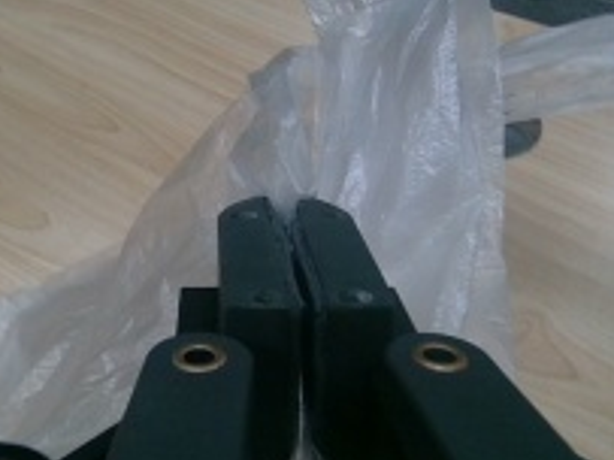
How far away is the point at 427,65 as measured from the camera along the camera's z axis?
125mm

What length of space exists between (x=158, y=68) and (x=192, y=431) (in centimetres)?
32.5

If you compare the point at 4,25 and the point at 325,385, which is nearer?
the point at 325,385

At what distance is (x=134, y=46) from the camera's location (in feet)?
1.213

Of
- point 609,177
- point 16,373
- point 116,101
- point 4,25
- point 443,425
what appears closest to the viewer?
point 443,425

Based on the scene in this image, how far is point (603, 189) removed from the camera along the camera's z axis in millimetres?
294

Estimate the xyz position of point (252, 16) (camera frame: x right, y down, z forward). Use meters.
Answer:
(-0.033, -0.126, 0.384)

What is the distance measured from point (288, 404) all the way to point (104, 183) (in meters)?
0.246

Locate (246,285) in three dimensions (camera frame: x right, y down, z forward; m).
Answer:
(-0.008, 0.007, 0.082)

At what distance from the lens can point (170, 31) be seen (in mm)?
377

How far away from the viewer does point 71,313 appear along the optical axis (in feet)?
0.830

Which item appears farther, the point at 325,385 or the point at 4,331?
the point at 4,331

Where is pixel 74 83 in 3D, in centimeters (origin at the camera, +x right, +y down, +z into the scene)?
(-13.0, -8.2, 35.0)

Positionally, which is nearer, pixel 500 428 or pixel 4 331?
pixel 500 428

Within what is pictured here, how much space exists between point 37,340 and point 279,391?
7.76 inches

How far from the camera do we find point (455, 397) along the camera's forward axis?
0.066 metres

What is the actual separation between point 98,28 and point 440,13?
0.304m

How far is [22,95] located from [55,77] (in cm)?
2.2

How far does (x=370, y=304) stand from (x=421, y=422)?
0.058ft

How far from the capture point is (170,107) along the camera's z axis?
33.6 centimetres

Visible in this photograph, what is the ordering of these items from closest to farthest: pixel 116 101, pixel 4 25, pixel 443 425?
pixel 443 425 < pixel 116 101 < pixel 4 25

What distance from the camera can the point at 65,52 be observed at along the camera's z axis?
1.208 feet

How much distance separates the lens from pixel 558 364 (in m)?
0.245
